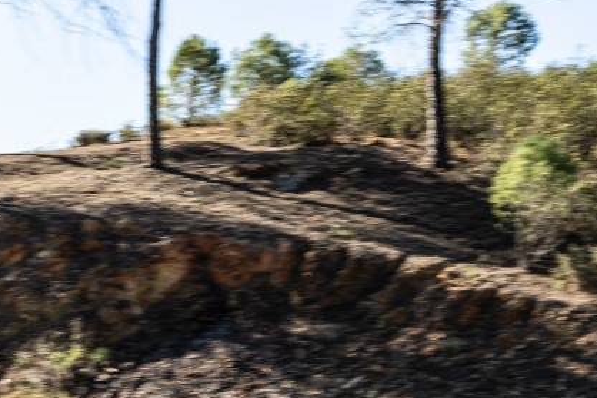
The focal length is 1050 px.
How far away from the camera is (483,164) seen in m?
23.6

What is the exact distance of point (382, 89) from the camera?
86.5ft

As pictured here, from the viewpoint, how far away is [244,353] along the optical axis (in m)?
16.7

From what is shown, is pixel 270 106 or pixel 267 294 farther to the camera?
pixel 270 106

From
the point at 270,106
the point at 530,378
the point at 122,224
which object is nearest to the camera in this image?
the point at 530,378

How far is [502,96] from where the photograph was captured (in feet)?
82.2

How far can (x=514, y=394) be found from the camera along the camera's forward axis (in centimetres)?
1584

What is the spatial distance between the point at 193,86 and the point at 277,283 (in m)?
12.2

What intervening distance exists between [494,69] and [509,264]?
7732 mm

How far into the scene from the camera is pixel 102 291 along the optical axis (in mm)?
18159

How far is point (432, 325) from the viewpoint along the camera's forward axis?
17.5 m

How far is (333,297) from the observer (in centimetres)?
1815

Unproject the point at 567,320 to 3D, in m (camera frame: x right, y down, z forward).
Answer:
(4.40, 2.00, 17.39)

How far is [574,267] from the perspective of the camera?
61.4ft

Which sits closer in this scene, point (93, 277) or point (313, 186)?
point (93, 277)

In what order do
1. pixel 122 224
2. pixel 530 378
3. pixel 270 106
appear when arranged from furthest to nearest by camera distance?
pixel 270 106 → pixel 122 224 → pixel 530 378

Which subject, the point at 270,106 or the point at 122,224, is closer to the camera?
the point at 122,224

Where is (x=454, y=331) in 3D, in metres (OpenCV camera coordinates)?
(2.58, 2.21, 17.44)

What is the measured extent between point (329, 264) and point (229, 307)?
2.00m

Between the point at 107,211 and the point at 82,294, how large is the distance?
2.47 metres

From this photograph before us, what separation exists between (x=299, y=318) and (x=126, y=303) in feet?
9.88

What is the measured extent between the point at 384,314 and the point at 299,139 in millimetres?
8244

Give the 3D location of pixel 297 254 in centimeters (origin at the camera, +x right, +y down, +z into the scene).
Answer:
(-2, 101, 1883)
